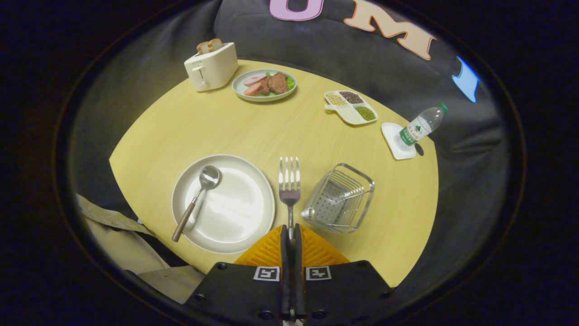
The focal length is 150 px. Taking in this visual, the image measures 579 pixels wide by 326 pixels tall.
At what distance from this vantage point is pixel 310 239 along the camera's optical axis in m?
0.109

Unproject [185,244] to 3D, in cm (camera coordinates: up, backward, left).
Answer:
(-19.3, -22.0, 23.7)

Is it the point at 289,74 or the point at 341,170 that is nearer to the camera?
the point at 341,170

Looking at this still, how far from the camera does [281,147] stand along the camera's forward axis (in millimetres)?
327

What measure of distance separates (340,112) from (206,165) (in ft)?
1.213

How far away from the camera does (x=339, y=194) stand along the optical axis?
28.8cm

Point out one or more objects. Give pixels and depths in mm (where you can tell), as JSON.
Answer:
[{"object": "plate", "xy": [226, 235], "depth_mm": 234}, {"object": "spoon", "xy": [196, 199], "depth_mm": 245}, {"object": "fork", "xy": [289, 183]}, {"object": "wire cutlery holder", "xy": [339, 199]}]

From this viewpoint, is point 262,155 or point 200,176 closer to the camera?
point 200,176

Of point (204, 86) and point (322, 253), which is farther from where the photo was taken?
point (204, 86)

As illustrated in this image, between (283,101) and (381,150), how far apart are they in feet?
1.044

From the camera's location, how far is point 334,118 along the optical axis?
14.91 inches

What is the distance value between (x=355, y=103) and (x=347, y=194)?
334 mm

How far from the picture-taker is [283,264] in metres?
0.075

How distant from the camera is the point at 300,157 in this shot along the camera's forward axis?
32.1cm

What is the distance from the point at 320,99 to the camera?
1.337 ft

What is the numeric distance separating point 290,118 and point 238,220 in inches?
11.70

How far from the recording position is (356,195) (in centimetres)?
26.6

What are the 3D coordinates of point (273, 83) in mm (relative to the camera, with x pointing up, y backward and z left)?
(295, -375, 56)
